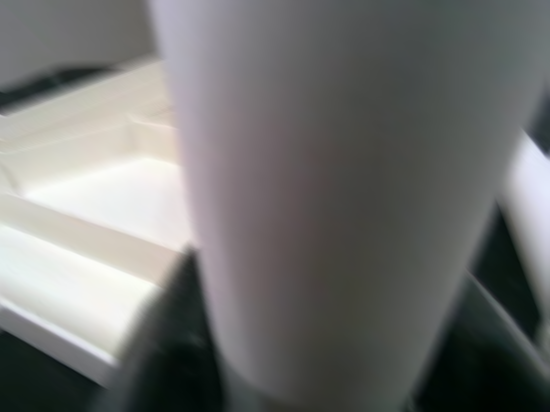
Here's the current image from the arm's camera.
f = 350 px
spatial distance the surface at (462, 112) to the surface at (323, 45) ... 0.020 m
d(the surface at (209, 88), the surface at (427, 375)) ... 0.060 m
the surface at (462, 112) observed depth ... 0.046 m
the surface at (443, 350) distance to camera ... 0.060 m
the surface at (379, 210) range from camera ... 0.052 m
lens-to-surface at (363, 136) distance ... 0.047 m
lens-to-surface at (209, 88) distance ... 0.049 m
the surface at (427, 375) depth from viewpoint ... 0.061 m
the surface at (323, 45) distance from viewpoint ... 0.043 m
